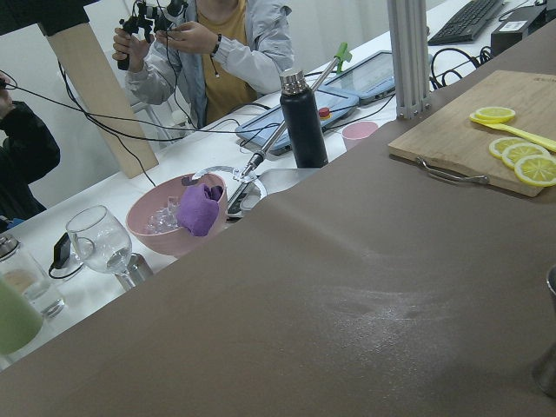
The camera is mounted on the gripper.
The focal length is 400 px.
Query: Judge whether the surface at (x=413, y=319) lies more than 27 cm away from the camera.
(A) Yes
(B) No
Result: A
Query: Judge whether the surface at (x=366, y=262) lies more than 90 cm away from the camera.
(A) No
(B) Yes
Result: A
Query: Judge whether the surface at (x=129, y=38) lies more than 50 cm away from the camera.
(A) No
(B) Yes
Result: B
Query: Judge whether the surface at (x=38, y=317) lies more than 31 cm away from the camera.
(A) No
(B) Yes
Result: B
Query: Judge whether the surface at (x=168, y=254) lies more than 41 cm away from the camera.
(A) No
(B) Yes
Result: B
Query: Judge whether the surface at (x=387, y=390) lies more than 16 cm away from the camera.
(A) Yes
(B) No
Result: A
